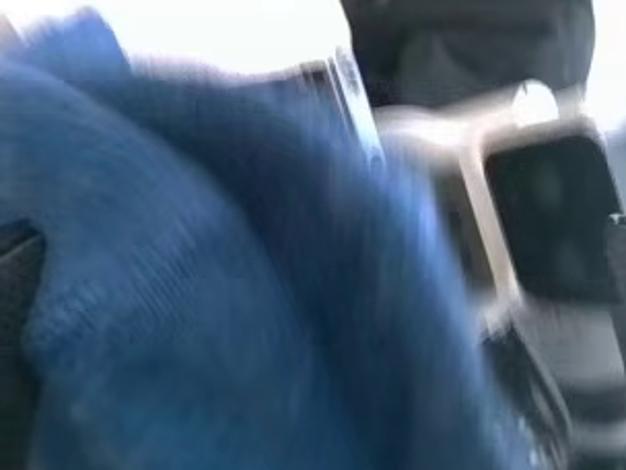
camera to the sock @ 223,365 distance pls
Reply in plain English. About 9.3cm from the camera.
I want to know how far the spot at 157,357 is from the camera. Reply in plain English. 8.8cm or so.
Checking: how far is the spot at 217,254 from my camera right now? Reply in plain English. Depth: 9.3cm.
What's the distance from my viewpoint to the spot at 480,176? Reply in plain English. Maybe 18.1cm.
What depth does the camera see the spot at 351,411 at? Reply in plain English. I'd estimate 10.4cm.
Calculate the distance from the spot at 412,271 to the spot at 60,382. Reply in plain English. 4.2cm or so.
